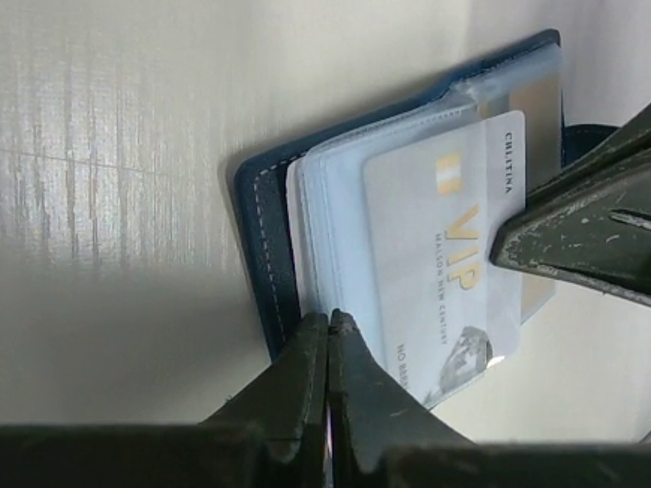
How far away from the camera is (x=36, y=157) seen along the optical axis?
0.10 m

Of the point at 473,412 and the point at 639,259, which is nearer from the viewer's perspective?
the point at 639,259

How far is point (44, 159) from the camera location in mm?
100

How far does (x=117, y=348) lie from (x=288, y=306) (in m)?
0.04

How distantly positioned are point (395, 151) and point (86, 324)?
85 millimetres

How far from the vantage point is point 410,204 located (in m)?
0.16

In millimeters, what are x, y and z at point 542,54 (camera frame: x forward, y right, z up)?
(197, 73, 64)

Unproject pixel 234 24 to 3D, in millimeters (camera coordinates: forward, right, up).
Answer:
(122, -19, 46)

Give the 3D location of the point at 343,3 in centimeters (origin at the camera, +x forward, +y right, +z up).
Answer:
(14.3, 0.4, 5.8)

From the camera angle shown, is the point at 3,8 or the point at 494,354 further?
the point at 494,354

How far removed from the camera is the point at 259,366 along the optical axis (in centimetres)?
14.5

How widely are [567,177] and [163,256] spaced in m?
0.12

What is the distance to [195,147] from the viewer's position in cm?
12.1

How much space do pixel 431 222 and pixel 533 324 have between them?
125 millimetres

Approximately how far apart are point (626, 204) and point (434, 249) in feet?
0.20

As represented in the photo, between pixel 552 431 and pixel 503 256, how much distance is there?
174 mm

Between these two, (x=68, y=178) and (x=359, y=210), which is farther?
(x=359, y=210)

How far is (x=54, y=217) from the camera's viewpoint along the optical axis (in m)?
0.10

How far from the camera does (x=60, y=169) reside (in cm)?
10.2

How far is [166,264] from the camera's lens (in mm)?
121

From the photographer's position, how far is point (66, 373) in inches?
4.32

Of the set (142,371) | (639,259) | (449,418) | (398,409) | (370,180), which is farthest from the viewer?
(449,418)

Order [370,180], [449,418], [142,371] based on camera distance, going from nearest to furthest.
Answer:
1. [142,371]
2. [370,180]
3. [449,418]
